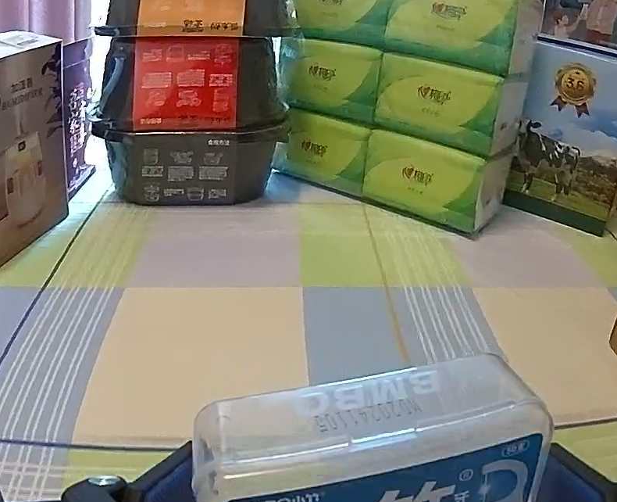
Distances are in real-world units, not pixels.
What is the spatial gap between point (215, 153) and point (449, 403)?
48.3 centimetres

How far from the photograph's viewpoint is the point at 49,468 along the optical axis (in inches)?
11.38

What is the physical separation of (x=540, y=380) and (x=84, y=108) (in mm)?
519

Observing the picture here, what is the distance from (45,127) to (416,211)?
1.248ft

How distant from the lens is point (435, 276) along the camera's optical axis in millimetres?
507

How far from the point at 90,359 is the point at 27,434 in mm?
78

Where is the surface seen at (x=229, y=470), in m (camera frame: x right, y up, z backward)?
(-0.016, -0.042, -0.108)

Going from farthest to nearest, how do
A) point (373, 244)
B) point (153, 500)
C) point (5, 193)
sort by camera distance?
1. point (373, 244)
2. point (5, 193)
3. point (153, 500)

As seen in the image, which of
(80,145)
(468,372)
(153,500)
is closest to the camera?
(153,500)

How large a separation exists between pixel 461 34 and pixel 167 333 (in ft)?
1.224

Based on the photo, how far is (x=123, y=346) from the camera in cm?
39.1

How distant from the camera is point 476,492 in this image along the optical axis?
11.7 centimetres

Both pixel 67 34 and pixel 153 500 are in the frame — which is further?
pixel 67 34

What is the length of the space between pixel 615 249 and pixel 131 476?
54.5cm

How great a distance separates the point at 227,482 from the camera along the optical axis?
0.349 ft

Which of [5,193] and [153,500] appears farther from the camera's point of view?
[5,193]

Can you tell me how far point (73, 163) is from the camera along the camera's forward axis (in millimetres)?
592

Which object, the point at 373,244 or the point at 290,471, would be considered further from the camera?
the point at 373,244

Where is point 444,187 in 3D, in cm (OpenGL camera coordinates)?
(13.5, 6.5, -57.3)

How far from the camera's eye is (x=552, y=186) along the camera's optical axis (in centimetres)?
62.6

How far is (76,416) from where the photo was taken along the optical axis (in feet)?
1.074

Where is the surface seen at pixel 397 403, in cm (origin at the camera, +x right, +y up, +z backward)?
(1.9, -3.3, -12.2)

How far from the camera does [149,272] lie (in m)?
0.482
